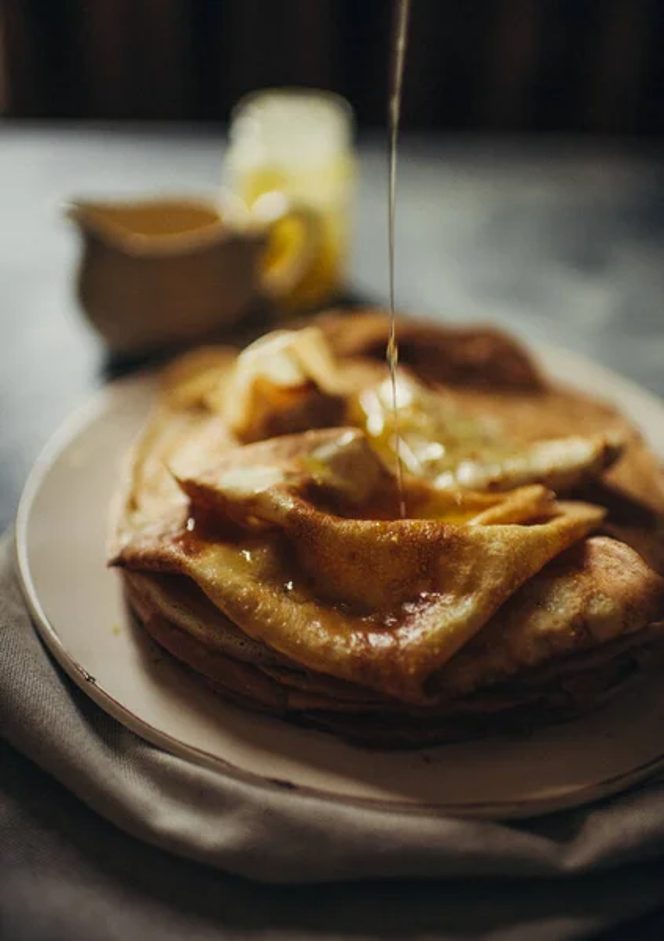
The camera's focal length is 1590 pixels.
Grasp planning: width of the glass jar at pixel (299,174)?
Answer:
62 millimeters
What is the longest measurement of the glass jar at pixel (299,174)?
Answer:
108 millimeters
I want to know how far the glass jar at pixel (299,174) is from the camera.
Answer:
781 millimeters
